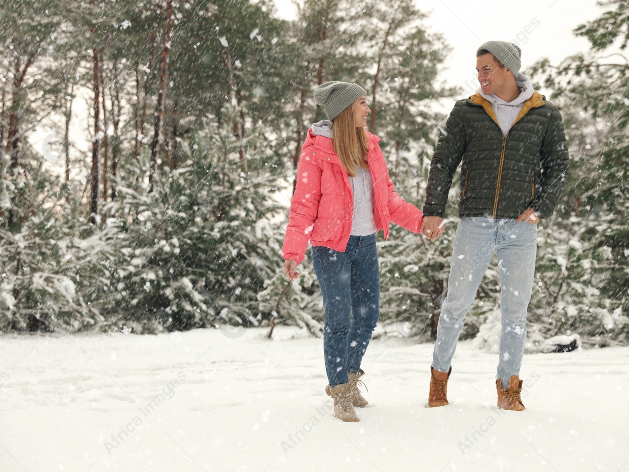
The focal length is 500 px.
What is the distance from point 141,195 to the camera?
26.5ft

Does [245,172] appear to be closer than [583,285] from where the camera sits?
No

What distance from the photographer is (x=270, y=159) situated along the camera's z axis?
32.9 feet

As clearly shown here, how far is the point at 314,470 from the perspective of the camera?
7.47 ft

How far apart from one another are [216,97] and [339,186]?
12845 mm

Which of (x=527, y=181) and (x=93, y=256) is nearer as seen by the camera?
(x=527, y=181)

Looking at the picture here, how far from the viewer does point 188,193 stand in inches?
307

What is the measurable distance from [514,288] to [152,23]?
11965 millimetres

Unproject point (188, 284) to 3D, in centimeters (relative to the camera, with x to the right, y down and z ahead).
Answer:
(-185, 71, 745)

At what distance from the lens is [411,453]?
2442mm

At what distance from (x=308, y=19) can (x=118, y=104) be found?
8.46m

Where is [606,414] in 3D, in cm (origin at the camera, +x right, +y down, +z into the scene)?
(179, 109, 305)

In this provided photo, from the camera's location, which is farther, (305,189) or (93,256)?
(93,256)

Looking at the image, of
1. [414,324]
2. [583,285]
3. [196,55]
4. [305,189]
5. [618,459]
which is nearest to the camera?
[618,459]

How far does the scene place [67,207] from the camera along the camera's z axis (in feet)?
23.8

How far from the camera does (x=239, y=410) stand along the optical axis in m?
3.31

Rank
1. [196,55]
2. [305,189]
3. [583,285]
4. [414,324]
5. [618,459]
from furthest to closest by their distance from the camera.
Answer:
[196,55] → [414,324] → [583,285] → [305,189] → [618,459]

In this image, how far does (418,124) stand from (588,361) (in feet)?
41.6

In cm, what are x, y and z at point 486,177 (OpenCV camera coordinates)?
(104, -36, 303)

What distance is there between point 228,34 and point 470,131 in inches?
459

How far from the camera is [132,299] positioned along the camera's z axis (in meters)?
7.60

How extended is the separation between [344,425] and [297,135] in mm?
13775

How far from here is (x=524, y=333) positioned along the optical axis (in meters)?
3.12
